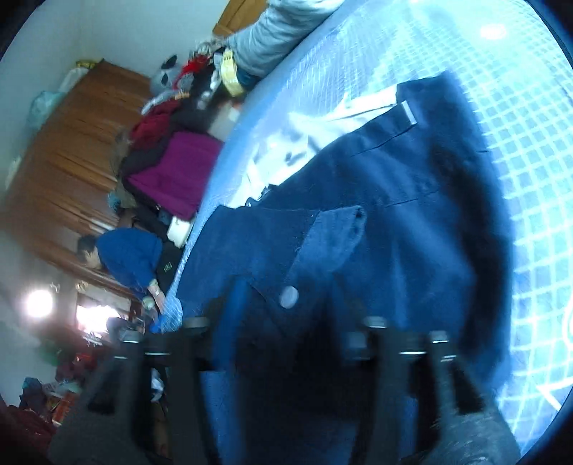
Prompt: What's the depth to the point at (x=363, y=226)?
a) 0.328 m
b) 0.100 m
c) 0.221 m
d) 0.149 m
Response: d) 0.149 m

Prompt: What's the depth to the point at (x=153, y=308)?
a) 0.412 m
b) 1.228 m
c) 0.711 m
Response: b) 1.228 m

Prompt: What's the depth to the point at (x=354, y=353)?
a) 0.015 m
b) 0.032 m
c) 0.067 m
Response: c) 0.067 m

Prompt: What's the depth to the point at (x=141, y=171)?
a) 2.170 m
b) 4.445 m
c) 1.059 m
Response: c) 1.059 m

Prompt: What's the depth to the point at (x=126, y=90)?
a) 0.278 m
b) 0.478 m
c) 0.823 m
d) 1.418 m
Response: d) 1.418 m

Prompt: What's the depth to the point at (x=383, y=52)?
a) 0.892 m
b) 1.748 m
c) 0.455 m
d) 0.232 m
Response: d) 0.232 m

